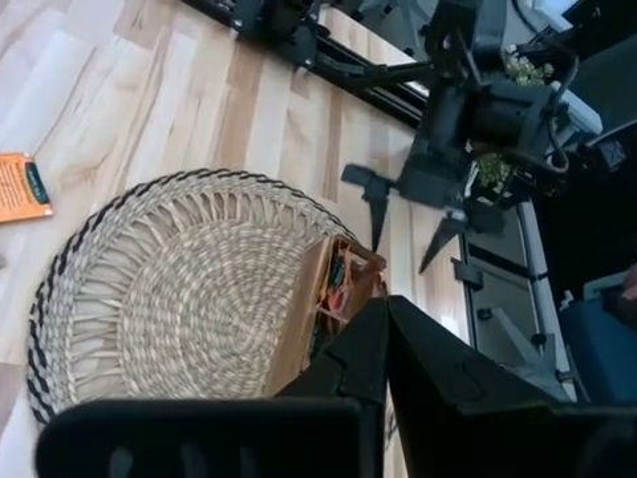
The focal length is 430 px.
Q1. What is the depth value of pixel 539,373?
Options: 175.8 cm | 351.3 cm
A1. 175.8 cm

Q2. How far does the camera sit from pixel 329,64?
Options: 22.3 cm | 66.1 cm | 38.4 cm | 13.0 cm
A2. 66.1 cm

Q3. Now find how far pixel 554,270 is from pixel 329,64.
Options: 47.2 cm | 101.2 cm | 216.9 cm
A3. 216.9 cm

